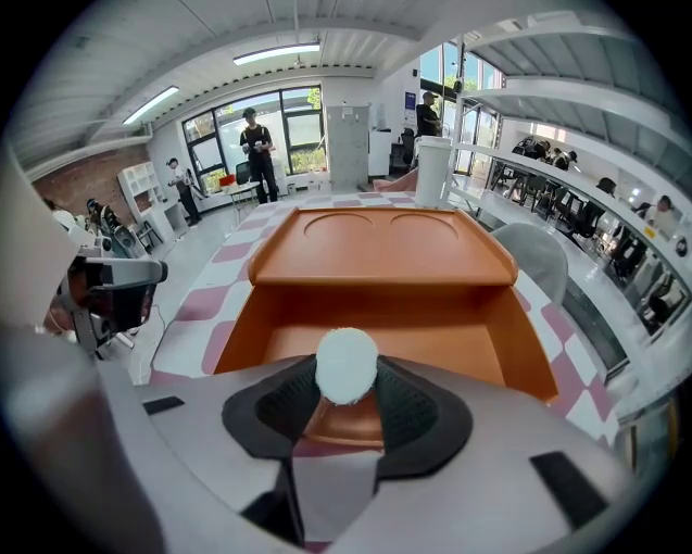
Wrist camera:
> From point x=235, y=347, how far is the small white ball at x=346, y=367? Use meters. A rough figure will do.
0.09
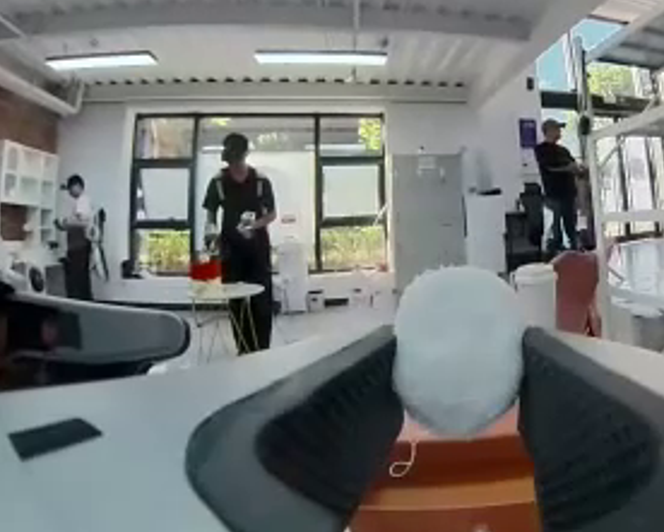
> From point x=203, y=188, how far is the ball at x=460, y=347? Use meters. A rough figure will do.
5.43
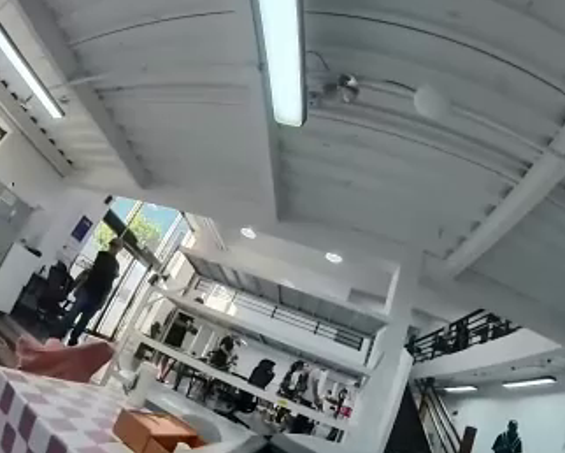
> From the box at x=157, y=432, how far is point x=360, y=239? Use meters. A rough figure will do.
2.63
